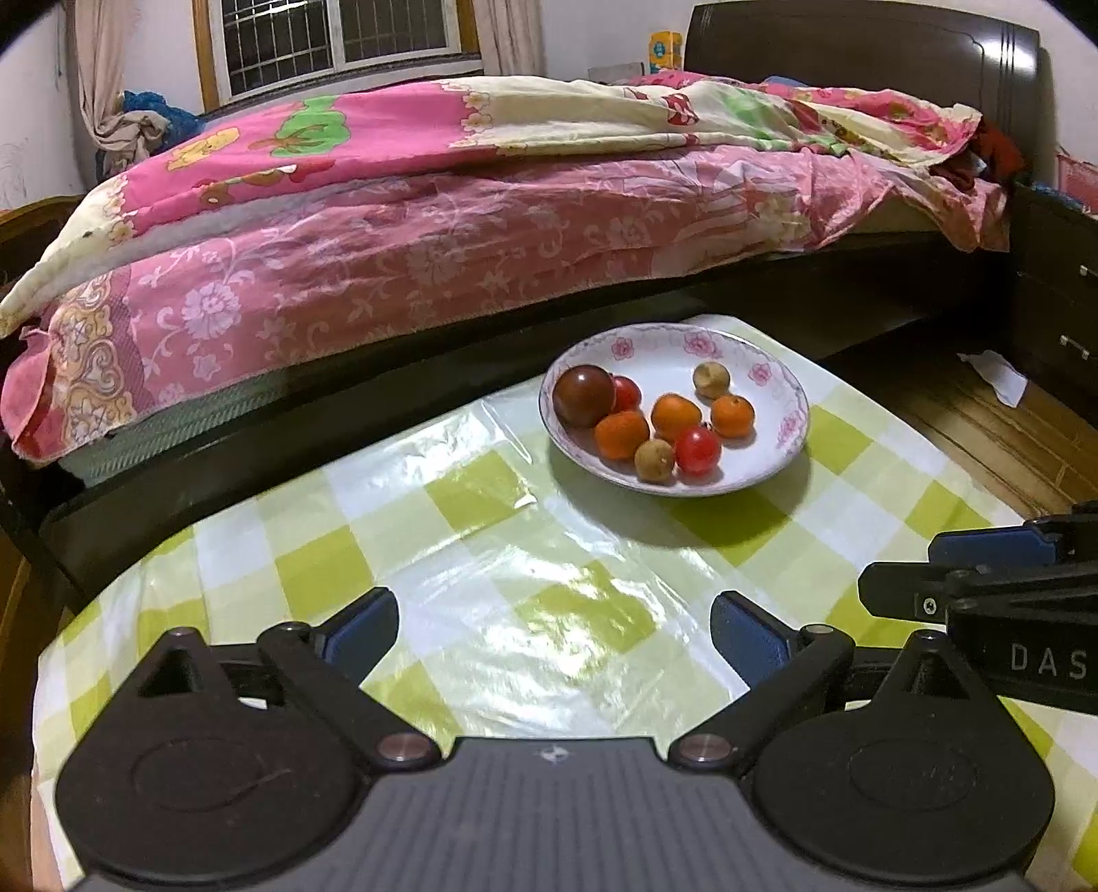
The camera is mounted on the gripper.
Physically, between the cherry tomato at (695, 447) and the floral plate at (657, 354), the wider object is the floral plate.
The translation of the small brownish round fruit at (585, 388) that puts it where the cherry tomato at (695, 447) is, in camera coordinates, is 2.5 in to the right, 1.5 in down and 0.9 in back.
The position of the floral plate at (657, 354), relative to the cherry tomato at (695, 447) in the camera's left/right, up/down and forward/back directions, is 0.1 in to the left, 3.1 in up and 3.8 in forward.
